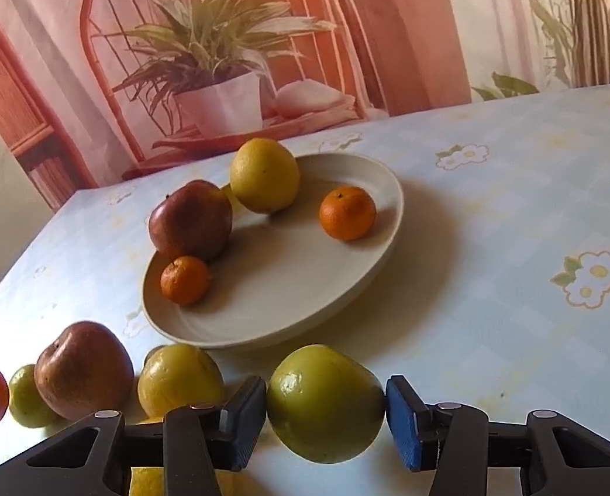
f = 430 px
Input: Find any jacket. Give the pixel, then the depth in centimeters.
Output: I can't tell, because I don't see any jacket.
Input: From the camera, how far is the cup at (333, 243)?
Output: I can't spot any cup.
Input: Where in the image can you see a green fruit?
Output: (326, 401)
